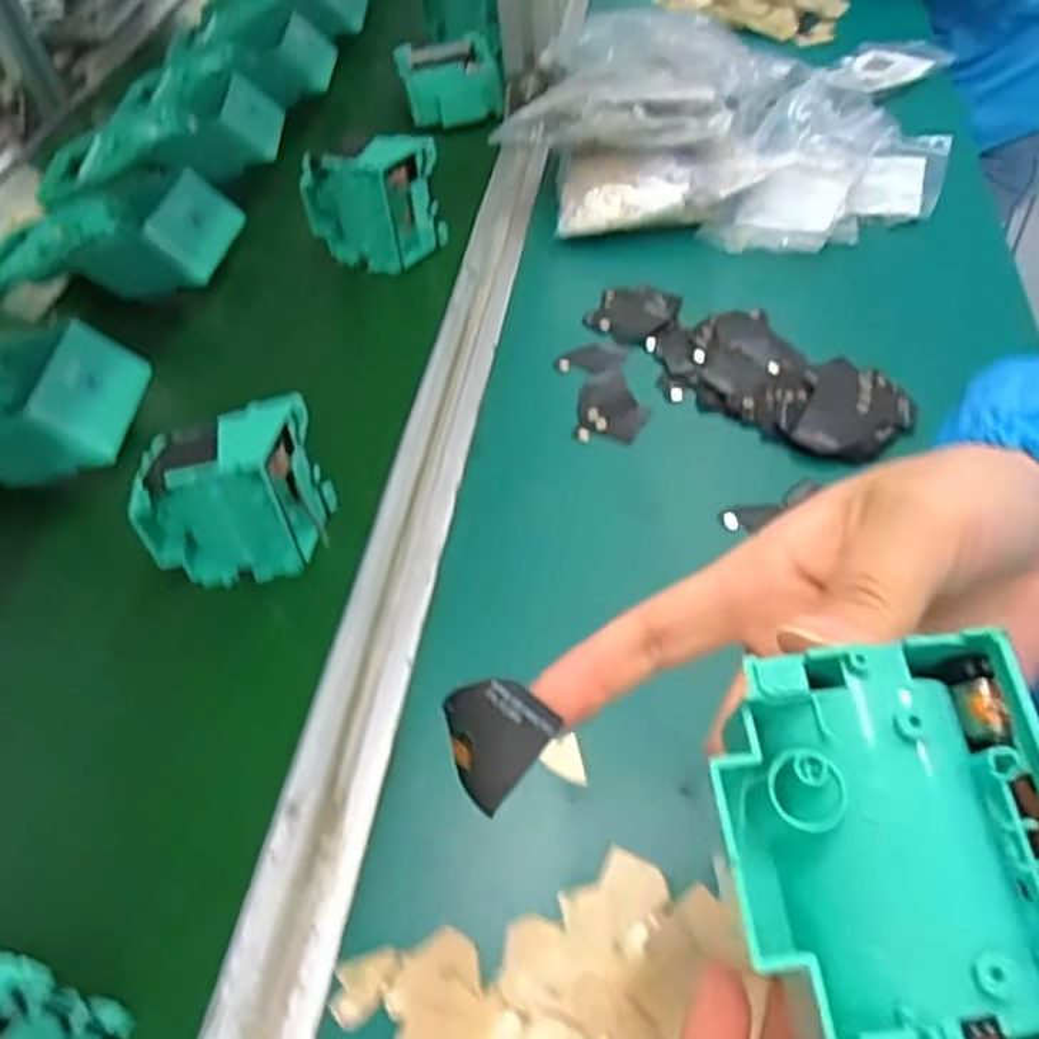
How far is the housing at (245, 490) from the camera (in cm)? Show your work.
Opposite edges: (141, 543), (329, 480)
Physical span: about 9.1 cm
Span in pixels = sqrt((329 - 141)^2 + (543 - 480)^2) = 198 px
Focal length: about 880 px
Depth = focal length * physical span / span in pixels = 880 * 9.1 / 198 = 40.4 cm
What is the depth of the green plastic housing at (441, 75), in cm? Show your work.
Opposite edges: (405, 90), (500, 73)
Physical span: about 7.8 cm
Span in pixels = sqrt((500 - 405)^2 + (90 - 73)^2) = 97 px
Depth = focal length * physical span / span in pixels = 880 * 7.8 / 97 = 70.8 cm
